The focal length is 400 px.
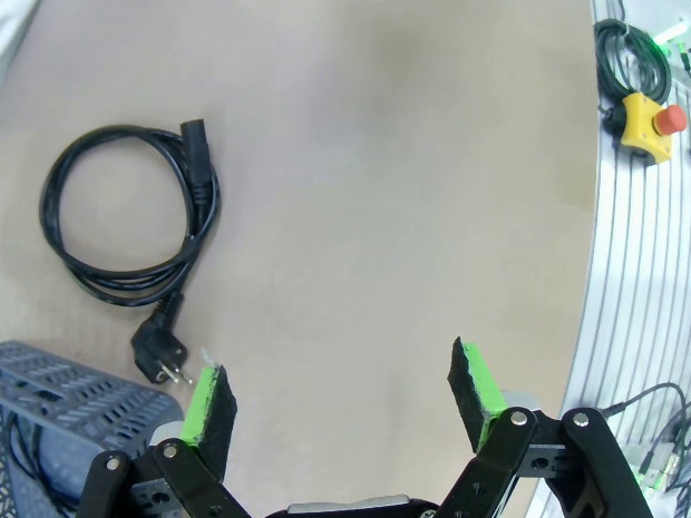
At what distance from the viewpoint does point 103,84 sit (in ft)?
0.95

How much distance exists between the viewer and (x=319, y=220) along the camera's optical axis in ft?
0.97

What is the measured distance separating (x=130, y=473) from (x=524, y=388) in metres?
0.30

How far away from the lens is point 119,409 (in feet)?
0.75

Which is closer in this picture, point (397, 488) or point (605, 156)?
point (397, 488)

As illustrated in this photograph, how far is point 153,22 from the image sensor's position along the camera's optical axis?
29.3 centimetres

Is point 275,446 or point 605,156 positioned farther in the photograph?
point 605,156

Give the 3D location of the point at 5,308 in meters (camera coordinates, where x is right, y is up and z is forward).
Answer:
(-0.320, -0.045, 0.280)

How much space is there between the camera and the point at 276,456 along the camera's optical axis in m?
0.29

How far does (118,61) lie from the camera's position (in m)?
0.29

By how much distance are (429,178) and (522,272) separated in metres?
0.10

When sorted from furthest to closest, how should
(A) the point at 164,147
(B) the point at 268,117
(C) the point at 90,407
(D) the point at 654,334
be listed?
(D) the point at 654,334 → (B) the point at 268,117 → (A) the point at 164,147 → (C) the point at 90,407

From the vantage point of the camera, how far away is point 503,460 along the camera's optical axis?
79 millimetres

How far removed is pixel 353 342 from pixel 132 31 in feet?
1.10

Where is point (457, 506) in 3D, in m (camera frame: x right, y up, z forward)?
(0.022, -0.049, 0.068)

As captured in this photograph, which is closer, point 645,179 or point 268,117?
point 268,117

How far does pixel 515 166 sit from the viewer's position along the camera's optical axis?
11.95 inches

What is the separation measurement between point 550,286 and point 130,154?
35.9cm

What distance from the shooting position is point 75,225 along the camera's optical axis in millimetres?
286

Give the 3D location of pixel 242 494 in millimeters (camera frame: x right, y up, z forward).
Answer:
(-85, -193, 286)

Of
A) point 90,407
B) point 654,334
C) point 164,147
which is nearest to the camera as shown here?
point 90,407

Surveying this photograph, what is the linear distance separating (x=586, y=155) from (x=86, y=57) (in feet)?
1.53

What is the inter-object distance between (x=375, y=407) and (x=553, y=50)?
1.161ft
